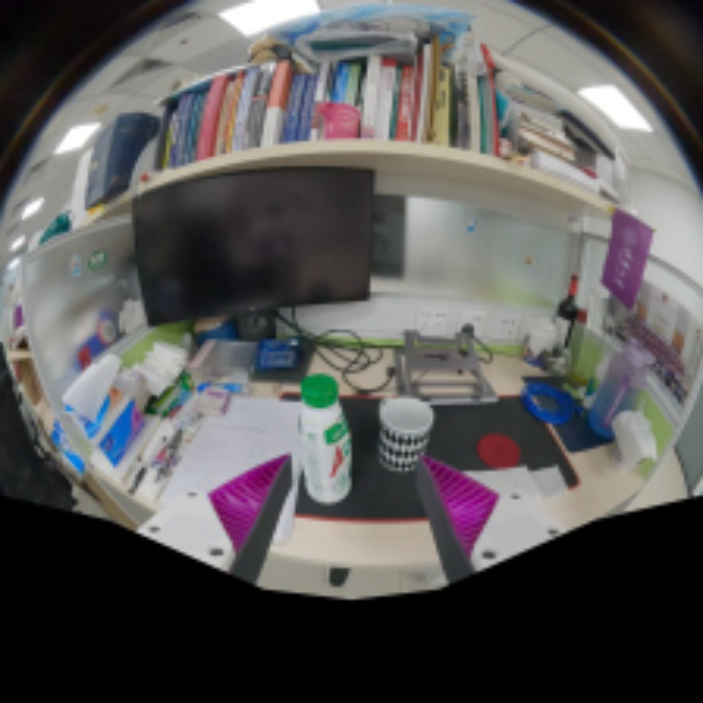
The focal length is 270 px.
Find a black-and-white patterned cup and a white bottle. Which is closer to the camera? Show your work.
Black-and-white patterned cup: pixel (406, 434), depth ~ 36.6 cm
White bottle: pixel (324, 444), depth ~ 28.9 cm
Compare the depths: 28.9 < 36.6
Closer to the camera: white bottle
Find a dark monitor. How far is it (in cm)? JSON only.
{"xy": [252, 243], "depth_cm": 53.8}
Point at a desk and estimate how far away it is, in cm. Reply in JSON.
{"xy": [353, 541], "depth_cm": 30.1}
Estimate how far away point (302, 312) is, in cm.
74.4
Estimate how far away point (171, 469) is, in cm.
37.1
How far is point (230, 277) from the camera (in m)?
0.56
